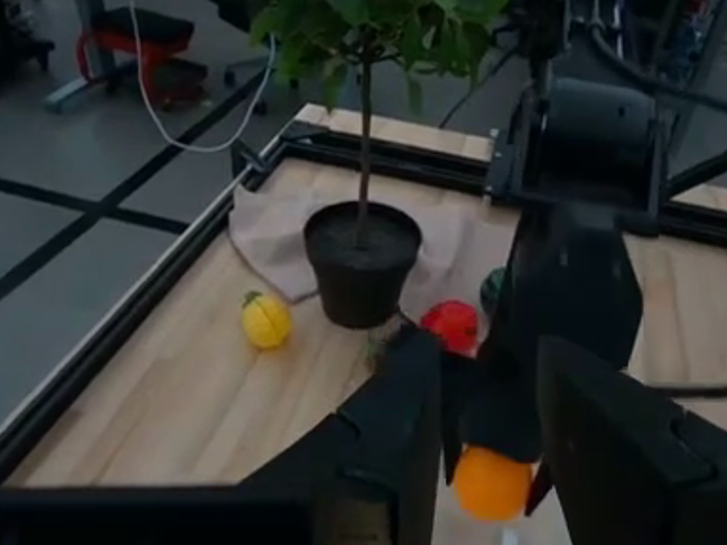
the yellow fruit at column 264, row 312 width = 0.050m.
